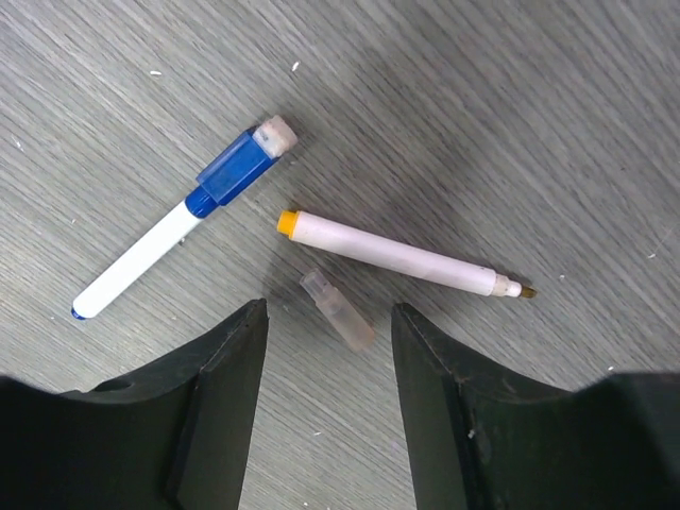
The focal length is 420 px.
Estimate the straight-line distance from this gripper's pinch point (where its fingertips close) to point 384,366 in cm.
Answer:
3.5

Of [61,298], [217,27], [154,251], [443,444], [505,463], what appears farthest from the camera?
[61,298]

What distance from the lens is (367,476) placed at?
19.4 centimetres

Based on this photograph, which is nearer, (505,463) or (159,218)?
(505,463)

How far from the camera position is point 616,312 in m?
0.143

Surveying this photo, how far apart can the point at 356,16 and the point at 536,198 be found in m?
0.075

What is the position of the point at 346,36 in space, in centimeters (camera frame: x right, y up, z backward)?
(0.3, 6.1, -11.4)

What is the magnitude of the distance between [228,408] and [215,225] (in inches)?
2.71

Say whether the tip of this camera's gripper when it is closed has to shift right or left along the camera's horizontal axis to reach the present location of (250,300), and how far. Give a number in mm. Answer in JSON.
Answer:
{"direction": "left", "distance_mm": 27}

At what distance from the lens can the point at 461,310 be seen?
14.9 centimetres

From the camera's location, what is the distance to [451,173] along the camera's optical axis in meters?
0.128

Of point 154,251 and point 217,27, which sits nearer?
point 217,27

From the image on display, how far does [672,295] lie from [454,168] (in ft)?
0.287

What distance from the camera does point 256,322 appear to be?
4.96 inches

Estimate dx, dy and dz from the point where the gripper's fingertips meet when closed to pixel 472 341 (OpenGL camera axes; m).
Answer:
(0.053, -0.012, -0.005)

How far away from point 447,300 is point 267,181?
0.075 meters

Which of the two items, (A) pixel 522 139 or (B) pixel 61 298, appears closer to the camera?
(A) pixel 522 139

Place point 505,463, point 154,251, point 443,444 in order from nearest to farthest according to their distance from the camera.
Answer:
point 505,463, point 443,444, point 154,251

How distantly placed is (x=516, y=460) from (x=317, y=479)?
0.168 meters

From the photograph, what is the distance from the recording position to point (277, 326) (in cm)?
16.1

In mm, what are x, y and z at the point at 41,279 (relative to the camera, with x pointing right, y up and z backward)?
(-115, -8, -162)

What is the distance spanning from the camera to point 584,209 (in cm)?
12.9

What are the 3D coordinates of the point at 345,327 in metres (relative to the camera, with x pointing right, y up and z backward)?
(0.004, -0.024, -0.150)

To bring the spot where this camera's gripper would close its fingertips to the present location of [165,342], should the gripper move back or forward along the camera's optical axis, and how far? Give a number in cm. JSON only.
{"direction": "forward", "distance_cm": 2.0}

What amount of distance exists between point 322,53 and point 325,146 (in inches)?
1.01

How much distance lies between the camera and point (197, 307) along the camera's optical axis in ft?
0.526

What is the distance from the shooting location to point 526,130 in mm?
120
